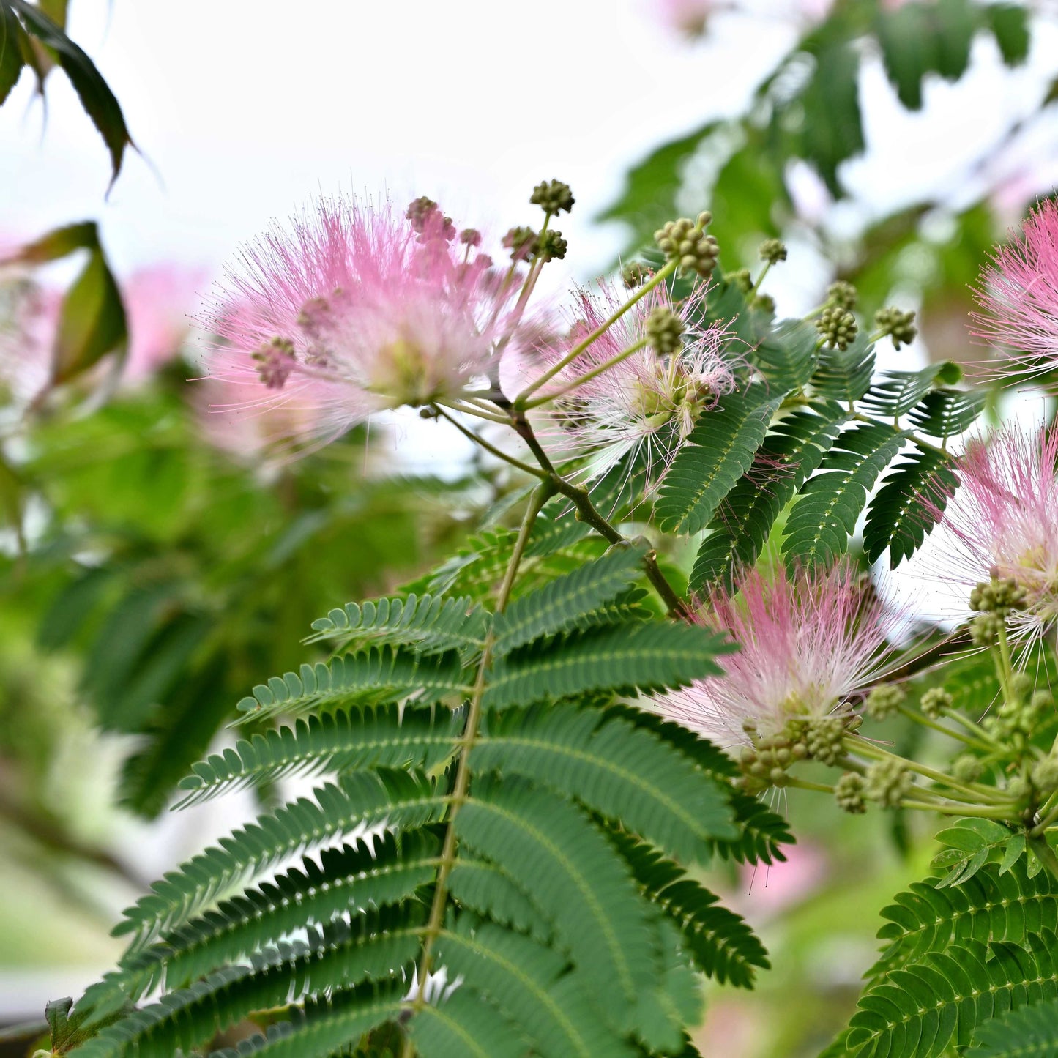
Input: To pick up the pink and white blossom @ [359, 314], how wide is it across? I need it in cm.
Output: 6.1
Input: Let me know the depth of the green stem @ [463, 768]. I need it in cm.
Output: 33.5
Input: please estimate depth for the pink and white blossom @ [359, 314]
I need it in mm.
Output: 343
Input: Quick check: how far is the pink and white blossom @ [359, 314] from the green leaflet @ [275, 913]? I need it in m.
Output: 0.119
